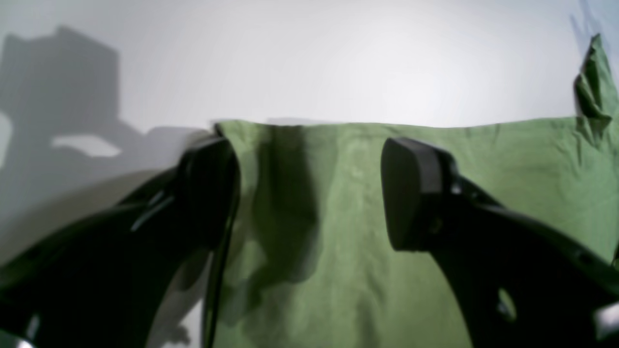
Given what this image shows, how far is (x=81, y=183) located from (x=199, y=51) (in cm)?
7.9

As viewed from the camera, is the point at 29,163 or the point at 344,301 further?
the point at 344,301

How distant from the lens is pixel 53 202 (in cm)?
10.4

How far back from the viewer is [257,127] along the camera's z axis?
13.7 centimetres

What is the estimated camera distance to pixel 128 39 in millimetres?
117

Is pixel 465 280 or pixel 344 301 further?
pixel 344 301

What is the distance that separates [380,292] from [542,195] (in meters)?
0.20

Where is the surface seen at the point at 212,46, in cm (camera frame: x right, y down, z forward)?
(-5.2, -6.6, 13.2)

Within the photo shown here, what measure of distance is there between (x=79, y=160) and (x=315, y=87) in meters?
0.12

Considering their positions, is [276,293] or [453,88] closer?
[276,293]

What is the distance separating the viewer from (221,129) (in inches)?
5.10

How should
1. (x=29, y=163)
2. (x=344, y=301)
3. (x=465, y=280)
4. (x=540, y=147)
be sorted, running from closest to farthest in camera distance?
(x=465, y=280), (x=29, y=163), (x=344, y=301), (x=540, y=147)

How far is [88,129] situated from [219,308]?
97mm

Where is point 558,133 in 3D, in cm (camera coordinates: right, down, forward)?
(24.6, -4.4, 26.2)

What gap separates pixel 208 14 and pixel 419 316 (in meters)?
0.22

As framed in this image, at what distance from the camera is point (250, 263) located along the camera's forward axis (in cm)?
13.1

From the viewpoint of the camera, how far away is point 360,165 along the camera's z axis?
15.9 cm

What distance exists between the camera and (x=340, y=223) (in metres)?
0.15

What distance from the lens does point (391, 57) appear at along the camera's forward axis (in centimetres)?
18.0

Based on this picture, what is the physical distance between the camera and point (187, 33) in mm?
128

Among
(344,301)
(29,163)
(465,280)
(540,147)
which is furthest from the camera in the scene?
(540,147)

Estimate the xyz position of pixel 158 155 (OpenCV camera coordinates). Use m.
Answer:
(-0.071, -0.010, 0.119)

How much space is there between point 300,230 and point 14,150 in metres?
0.12
